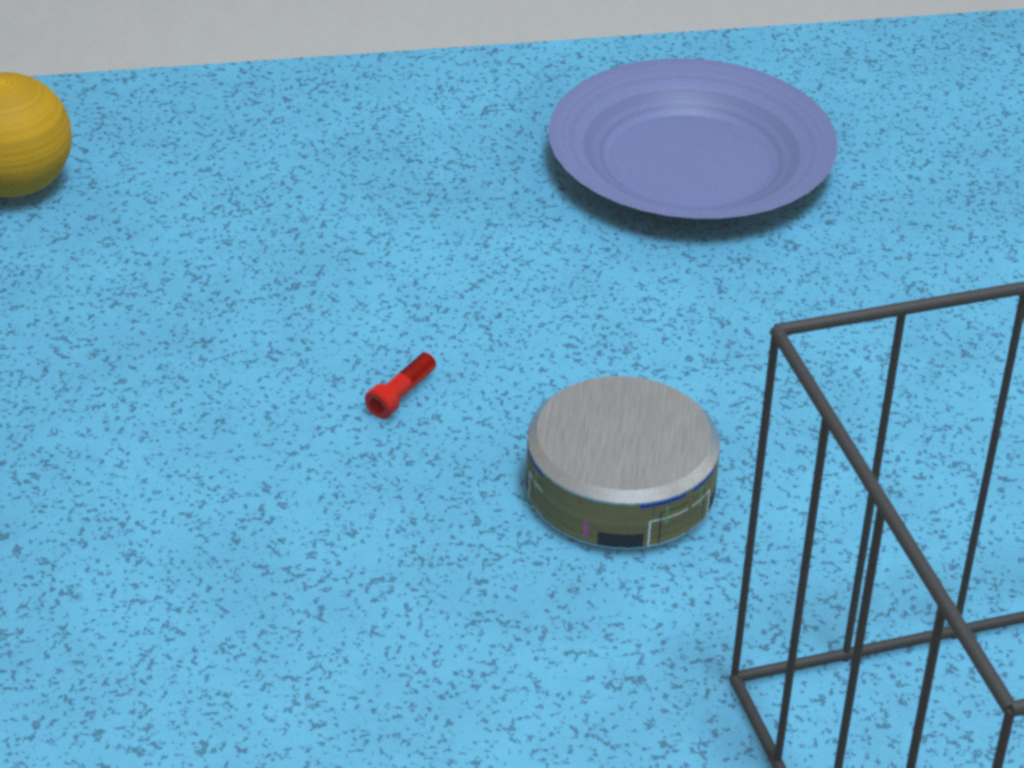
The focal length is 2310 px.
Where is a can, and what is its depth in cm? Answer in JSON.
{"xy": [622, 462], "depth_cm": 99.8}
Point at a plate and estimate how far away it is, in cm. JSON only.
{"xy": [693, 138], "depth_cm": 125.1}
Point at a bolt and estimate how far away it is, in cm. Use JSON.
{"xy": [398, 386], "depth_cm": 107.1}
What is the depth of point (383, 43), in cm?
296.5
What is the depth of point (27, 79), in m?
1.177
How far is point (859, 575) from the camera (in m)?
0.926
